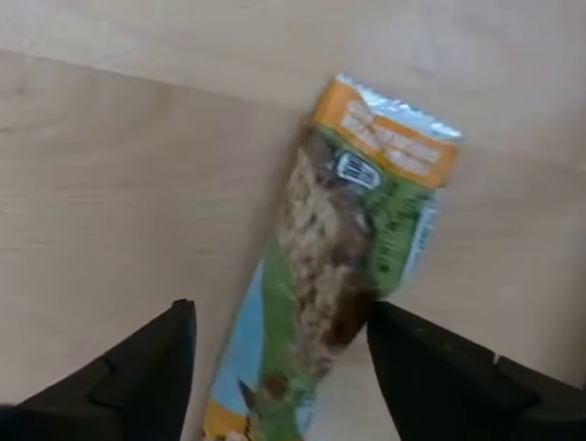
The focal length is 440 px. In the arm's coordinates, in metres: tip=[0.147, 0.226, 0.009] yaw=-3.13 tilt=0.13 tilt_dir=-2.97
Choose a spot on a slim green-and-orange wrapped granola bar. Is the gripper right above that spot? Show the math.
Slim green-and-orange wrapped granola bar: pixel (327, 290)
Spot straight below the gripper: (274, 297)
Gap right in the picture ≈ 0.013 m
Gap up in the picture ≈ 0.004 m
Picture right, in the arm's axes = (cos(yaw), sin(yaw)) = (cos(-3.13), sin(-3.13)) = (-1.000, -0.012)
Picture up, in the arm's axes = (-sin(yaw), cos(yaw)) = (0.012, -1.000)
Move = gap right × picture right + gap up × picture up = 0.013 × (-1.000, -0.012) + 0.004 × (0.012, -1.000) = (-0.013, -0.004) m
Goal = tip + move = (0.147, 0.226) + (-0.013, -0.004) = (0.134, 0.222) m
Distance to move = √((-0.013)² + (-0.004)²) = 0.014 m
Lined up (within 0.02 m)? 0.014 < 0.02, so yes
